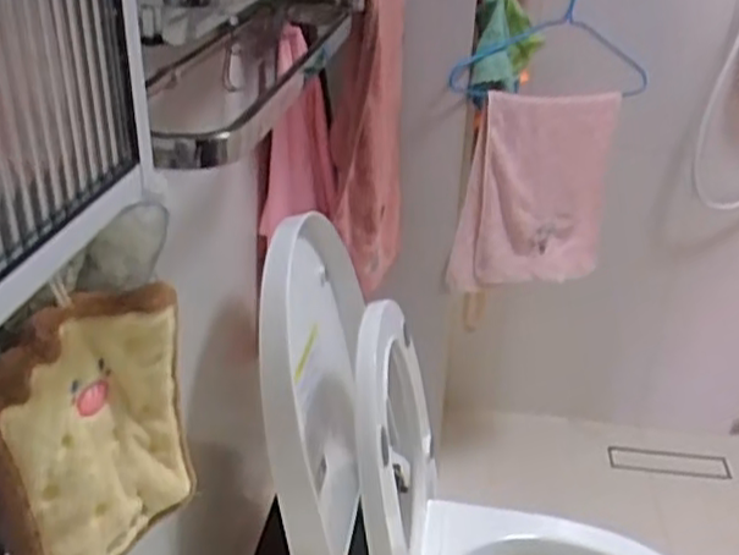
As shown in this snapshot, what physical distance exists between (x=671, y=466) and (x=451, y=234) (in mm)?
958

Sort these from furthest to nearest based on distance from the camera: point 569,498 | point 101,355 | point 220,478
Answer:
point 569,498 → point 220,478 → point 101,355

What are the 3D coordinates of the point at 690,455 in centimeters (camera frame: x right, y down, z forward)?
(80.6, 44.6, 199.6)

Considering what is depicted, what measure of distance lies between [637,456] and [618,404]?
0.169m

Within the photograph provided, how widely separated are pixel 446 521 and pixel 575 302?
88.8 centimetres

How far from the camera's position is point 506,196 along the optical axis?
1.487m

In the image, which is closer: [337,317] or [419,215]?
[337,317]

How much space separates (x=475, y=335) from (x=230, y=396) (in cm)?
85.2

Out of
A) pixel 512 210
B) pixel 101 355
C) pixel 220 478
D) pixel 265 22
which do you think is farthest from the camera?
pixel 512 210

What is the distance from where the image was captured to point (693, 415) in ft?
6.864

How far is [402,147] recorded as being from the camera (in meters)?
1.319

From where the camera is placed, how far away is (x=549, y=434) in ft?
7.290

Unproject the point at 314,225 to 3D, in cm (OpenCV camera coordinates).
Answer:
(-6.8, -6.5, 101.3)

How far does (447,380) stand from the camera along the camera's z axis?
2027 millimetres

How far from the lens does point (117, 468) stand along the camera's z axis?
59.3 cm

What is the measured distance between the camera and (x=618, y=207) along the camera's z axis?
163.7 centimetres

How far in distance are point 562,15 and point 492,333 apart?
0.836 meters

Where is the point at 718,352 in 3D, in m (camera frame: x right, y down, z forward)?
(0.903, 0.194, 2.052)

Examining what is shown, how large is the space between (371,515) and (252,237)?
1.391 feet

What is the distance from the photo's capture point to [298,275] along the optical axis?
40.12 inches

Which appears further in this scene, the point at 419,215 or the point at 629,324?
the point at 629,324

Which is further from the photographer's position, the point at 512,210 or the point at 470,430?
the point at 470,430

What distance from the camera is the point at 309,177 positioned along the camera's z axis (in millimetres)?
1112
